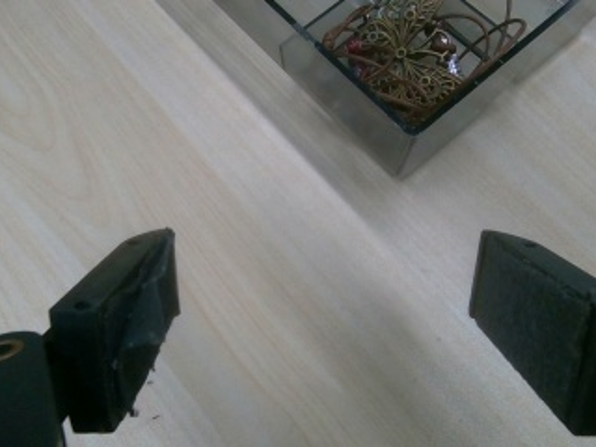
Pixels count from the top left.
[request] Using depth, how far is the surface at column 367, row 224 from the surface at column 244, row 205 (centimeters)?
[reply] 4.8 centimeters
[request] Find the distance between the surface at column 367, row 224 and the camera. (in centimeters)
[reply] 15.3 centimeters
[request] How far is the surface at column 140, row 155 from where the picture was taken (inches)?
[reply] 6.5 inches
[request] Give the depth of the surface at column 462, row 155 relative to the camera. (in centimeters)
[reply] 15.8 centimeters
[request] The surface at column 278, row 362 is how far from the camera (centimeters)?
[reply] 14.1 centimeters
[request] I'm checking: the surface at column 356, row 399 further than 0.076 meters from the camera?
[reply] yep
